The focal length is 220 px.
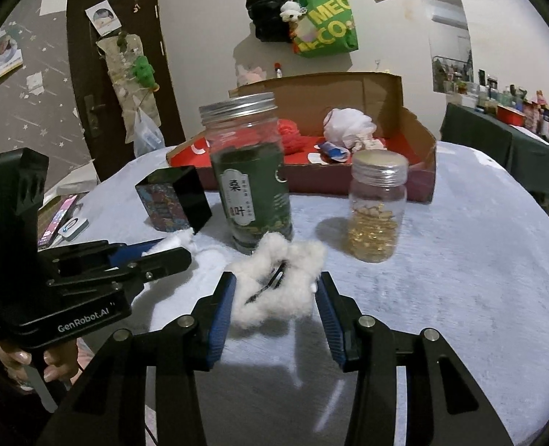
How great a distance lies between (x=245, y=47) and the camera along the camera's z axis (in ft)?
3.523

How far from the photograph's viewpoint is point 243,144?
0.467 feet

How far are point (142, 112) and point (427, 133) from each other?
141.7cm

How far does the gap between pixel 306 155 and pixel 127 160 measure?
1252 mm

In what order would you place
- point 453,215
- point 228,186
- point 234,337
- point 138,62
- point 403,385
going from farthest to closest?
point 138,62 > point 453,215 > point 228,186 > point 234,337 > point 403,385

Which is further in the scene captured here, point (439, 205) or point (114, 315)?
point (439, 205)

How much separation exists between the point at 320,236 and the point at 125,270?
157mm

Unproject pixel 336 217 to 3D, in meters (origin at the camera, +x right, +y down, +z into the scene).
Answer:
(0.061, -0.006, 0.217)

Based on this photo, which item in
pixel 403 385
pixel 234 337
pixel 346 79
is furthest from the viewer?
pixel 346 79

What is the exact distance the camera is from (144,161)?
1.845 feet

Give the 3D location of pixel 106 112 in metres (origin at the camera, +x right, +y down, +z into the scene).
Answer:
(-0.966, -0.634, 0.906)

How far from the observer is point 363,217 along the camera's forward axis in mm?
151

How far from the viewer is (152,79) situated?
1.078 m

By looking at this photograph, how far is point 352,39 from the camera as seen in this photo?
2.523 feet

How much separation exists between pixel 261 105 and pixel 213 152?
0.048m

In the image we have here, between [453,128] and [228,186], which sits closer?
[228,186]

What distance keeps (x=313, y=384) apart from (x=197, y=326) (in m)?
0.074

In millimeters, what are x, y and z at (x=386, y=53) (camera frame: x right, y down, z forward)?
(612, -925, 852)

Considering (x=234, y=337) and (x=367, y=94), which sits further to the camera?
(x=367, y=94)

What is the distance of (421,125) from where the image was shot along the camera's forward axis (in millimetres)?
216

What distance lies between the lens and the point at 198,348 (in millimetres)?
65

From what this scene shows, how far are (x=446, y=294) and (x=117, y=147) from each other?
4.848 ft

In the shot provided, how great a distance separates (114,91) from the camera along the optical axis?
2.991 feet
